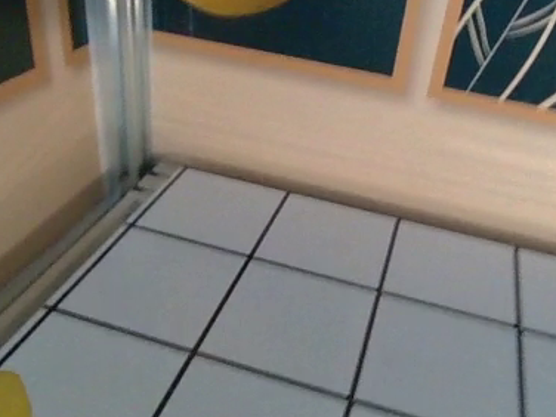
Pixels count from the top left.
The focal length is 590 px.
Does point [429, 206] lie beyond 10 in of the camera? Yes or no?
Yes
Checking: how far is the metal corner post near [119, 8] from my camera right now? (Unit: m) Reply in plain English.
Relative to the camera, the metal corner post near [119, 8] sits at a depth of 0.485 m.
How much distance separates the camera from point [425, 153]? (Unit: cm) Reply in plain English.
From where the picture was taken, point [425, 153] is about 49.1 cm away.
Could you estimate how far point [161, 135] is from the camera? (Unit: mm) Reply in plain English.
The distance from the camera to point [161, 135] is 566 mm.
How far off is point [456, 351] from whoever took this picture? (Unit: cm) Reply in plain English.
The z-distance from the camera to point [456, 351] is 38.0 cm.
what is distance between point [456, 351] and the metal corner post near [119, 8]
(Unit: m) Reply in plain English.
Measured point to point, point [456, 351] and the metal corner post near [119, 8] are 0.374 m apart.
